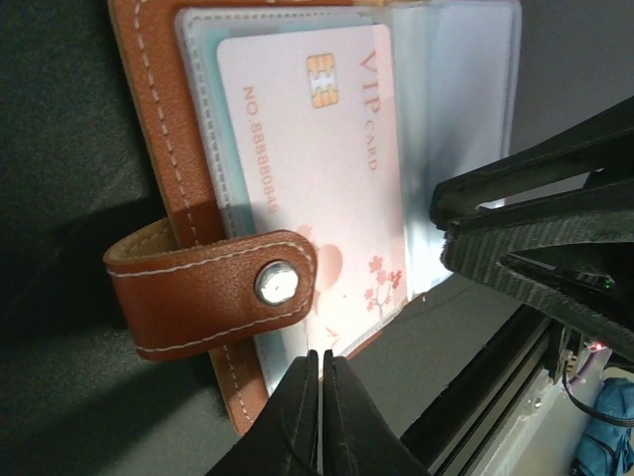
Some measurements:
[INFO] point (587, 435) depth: 0.646 meters.
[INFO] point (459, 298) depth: 0.189 meters.
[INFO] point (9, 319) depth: 0.065 meters.
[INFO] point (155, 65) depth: 0.068 meters.
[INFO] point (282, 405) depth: 0.066 meters.
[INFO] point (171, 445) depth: 0.093 meters.
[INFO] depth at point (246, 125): 0.080 meters.
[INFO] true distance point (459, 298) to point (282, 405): 0.144 meters.
